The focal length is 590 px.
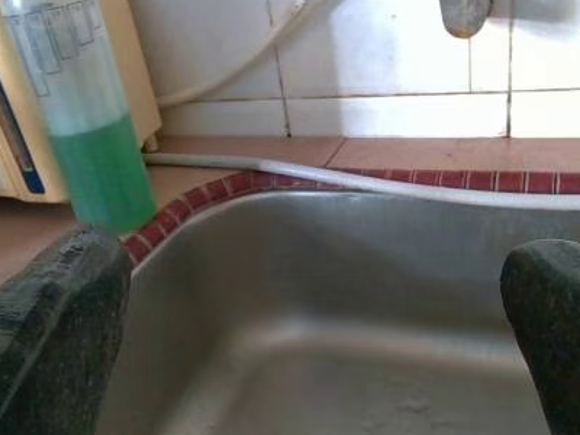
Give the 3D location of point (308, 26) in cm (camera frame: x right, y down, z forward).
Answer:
(1.5, -15.8, 48.2)

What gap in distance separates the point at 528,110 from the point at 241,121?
0.816 ft

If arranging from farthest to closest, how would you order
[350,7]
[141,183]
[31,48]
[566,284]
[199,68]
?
[199,68] → [350,7] → [141,183] → [31,48] → [566,284]

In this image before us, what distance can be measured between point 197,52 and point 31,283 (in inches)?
19.17

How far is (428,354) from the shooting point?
0.469 metres

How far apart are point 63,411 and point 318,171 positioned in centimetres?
38.9

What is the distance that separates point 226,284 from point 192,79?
20.2 centimetres

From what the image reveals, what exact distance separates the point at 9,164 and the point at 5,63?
83 millimetres

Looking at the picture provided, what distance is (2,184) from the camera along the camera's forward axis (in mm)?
445

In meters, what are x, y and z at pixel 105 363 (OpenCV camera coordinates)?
(-0.028, 0.022, 0.086)

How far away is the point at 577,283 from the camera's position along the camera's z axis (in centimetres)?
8.1

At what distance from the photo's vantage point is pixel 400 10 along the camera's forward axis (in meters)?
0.449

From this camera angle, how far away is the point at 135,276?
397mm

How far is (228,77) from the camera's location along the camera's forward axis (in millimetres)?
525

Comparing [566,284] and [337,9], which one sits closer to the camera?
[566,284]

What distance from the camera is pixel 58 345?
0.226 feet

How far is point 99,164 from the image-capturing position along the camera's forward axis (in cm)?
39.4

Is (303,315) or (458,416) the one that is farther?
(303,315)

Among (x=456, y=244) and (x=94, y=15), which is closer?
(x=94, y=15)

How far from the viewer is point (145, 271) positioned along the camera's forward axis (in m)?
0.408

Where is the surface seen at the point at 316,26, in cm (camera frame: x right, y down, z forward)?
(2.2, -15.7, 47.9)

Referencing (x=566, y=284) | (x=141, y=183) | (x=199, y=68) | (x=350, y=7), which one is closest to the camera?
(x=566, y=284)

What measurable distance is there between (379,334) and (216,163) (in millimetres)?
199
